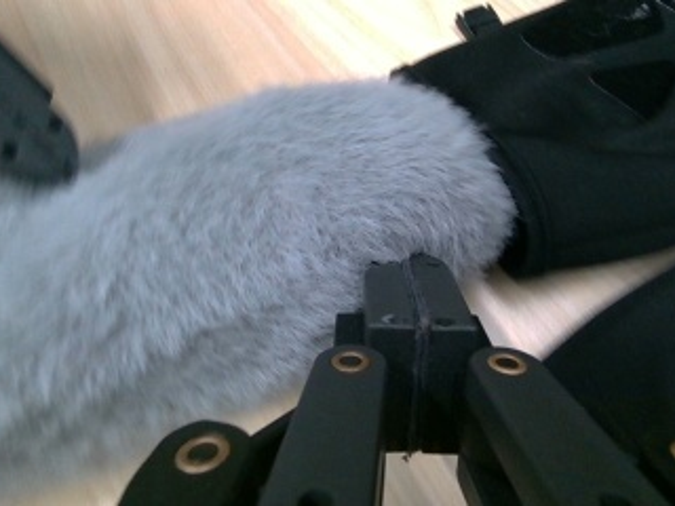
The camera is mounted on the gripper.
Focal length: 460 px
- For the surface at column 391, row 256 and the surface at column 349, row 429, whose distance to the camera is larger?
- The surface at column 391, row 256
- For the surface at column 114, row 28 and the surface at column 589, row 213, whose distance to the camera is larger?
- The surface at column 114, row 28
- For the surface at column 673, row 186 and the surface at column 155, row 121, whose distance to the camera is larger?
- The surface at column 155, row 121
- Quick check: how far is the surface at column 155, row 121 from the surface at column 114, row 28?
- 61 millimetres
